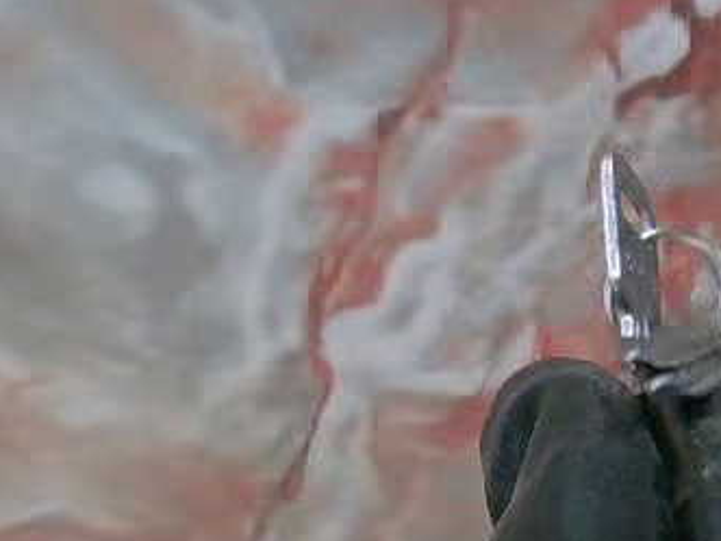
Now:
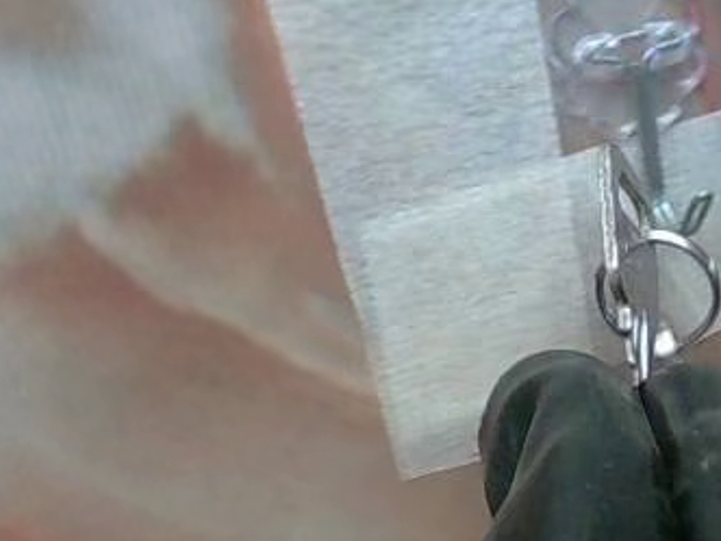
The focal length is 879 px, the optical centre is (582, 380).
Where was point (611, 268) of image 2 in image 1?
moved
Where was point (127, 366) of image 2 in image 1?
out of view
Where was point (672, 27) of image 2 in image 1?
out of view
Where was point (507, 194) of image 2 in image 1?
out of view
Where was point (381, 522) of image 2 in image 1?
out of view
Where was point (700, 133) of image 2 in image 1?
out of view
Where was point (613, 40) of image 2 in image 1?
out of view
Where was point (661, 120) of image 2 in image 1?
out of view
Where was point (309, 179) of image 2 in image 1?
out of view
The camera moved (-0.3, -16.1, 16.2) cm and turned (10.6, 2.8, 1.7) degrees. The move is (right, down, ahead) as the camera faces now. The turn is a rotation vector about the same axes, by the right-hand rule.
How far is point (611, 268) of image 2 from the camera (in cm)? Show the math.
Same point in image 1: it moved, so can't triangulate
Depth by eye ≈ 12.8 cm
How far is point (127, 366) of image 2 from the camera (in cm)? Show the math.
Same point in image 1: out of view, so can't triangulate
Depth by eye ≈ 11.7 cm
